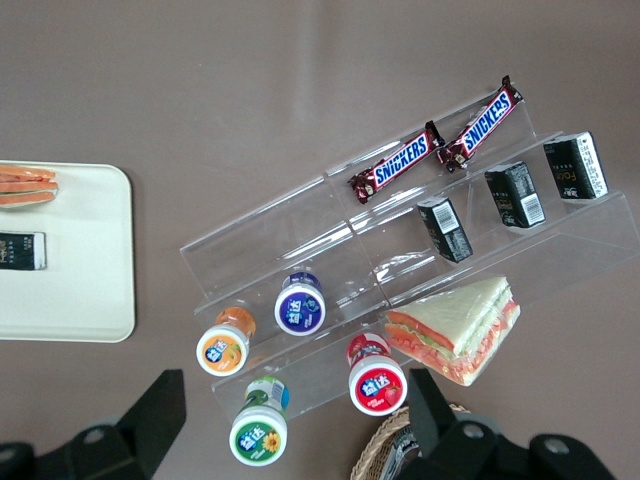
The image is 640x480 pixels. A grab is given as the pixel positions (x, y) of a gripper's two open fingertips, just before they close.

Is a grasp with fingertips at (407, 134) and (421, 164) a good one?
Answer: Yes

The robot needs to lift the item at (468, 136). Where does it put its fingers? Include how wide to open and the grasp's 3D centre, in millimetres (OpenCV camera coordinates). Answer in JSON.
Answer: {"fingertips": [[408, 134], [426, 159]], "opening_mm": 44, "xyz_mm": [132, -133, 547]}

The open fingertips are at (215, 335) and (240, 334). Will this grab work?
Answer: No

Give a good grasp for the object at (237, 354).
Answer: [[199, 326], [257, 357]]

